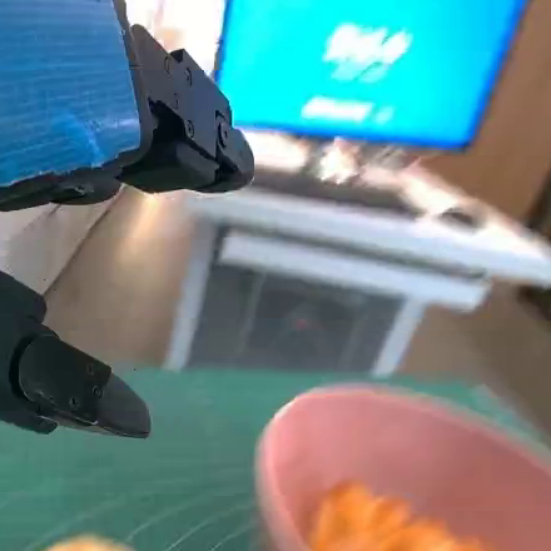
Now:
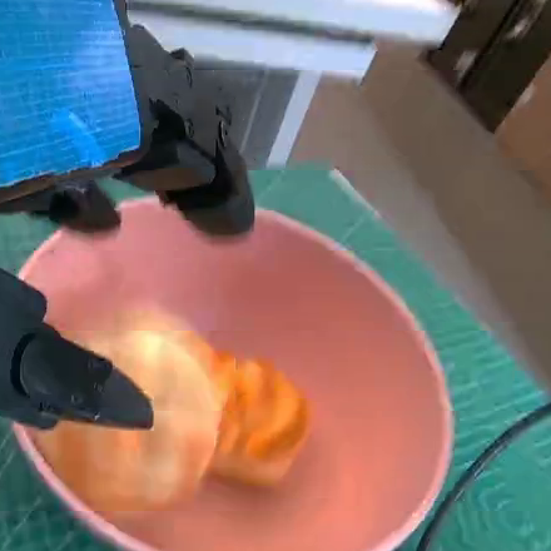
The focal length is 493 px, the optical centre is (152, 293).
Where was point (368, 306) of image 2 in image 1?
out of view
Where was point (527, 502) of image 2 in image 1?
out of view
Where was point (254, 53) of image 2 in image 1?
[359, 275]
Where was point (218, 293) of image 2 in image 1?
[394, 482]
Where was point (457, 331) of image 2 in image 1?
out of view
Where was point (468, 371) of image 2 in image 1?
out of view
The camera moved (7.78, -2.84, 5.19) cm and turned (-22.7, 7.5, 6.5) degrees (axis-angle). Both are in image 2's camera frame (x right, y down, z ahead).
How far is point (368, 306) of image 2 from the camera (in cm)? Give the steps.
In image 1: out of view, so can't triangulate
Depth ≈ 25.6 cm
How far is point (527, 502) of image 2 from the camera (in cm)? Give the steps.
In image 1: out of view, so can't triangulate
Depth ≈ 28.7 cm
